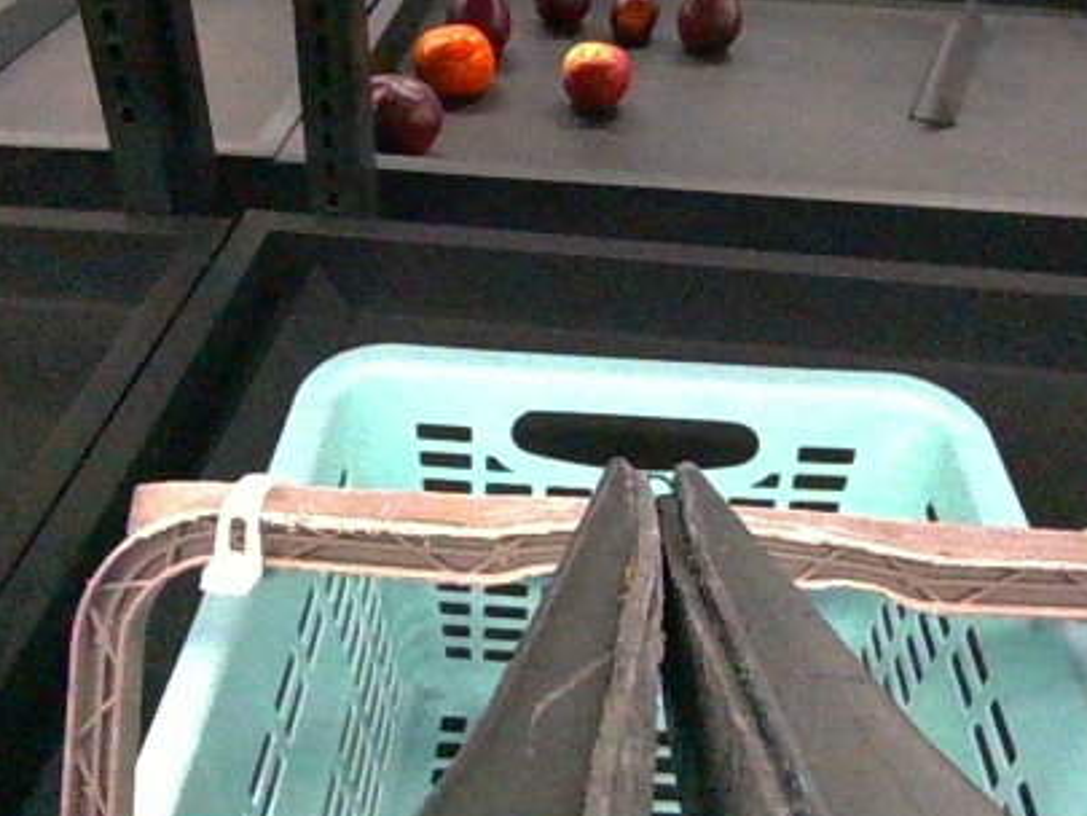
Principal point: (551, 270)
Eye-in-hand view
1. Give the position of the red apple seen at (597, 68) in the camera frame (x right, y up, z backward), in millimetres.
(50, 217, -1172)
